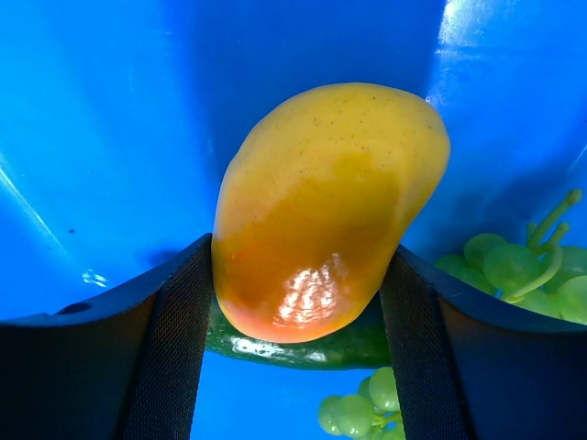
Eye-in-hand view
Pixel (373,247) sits 0.114 m from the camera.
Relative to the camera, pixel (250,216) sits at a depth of 0.114 m.
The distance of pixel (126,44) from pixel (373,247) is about 0.102 m.
